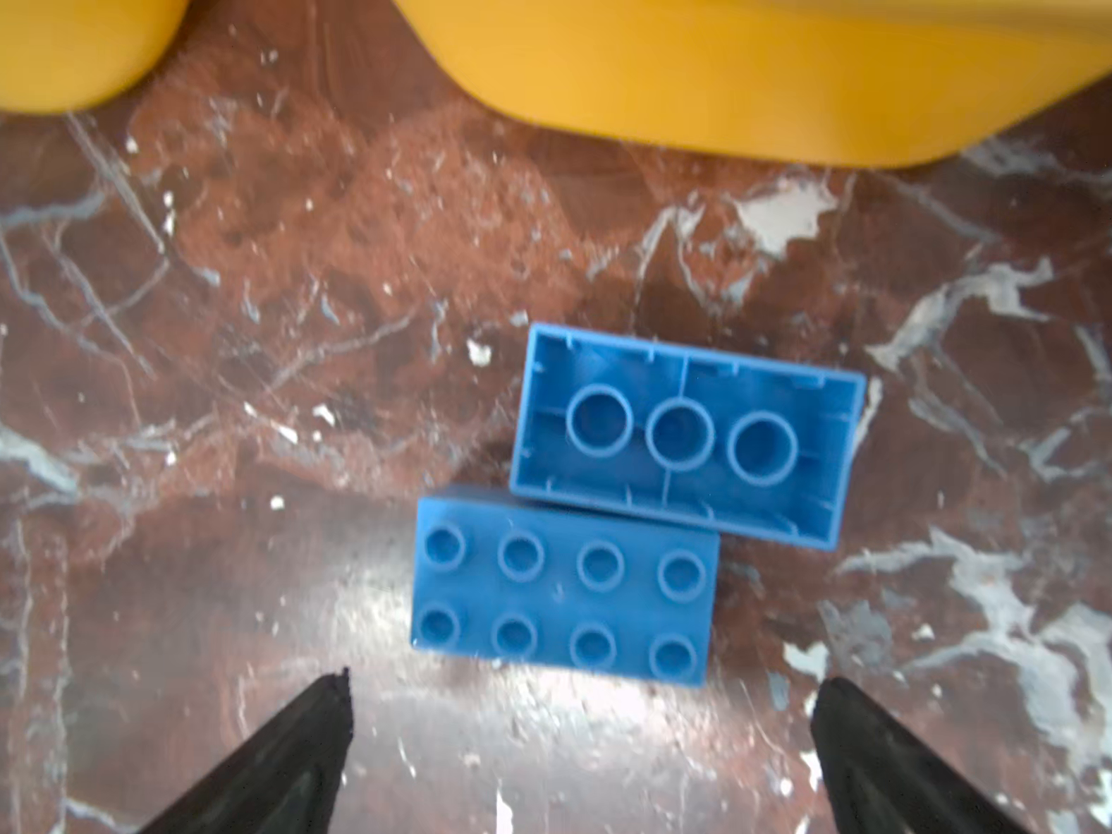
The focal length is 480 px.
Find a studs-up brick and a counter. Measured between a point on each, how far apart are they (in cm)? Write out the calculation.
Studs-up brick: pixel (564, 585), depth ≈ 10.0 cm
Counter: pixel (209, 380), depth ≈ 12.4 cm
Difference across the image ≈ 10.2 cm
Depth difference = 12.4 − 10.0 = 2.4 cm
Distance = √(difference across the image² + depth difference²) = √(10.2² + 2.4²) = 10.5 cm
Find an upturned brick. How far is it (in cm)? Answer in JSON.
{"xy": [681, 435], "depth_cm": 9.7}
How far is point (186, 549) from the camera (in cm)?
12.7
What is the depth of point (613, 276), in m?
0.114
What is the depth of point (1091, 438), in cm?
10.9
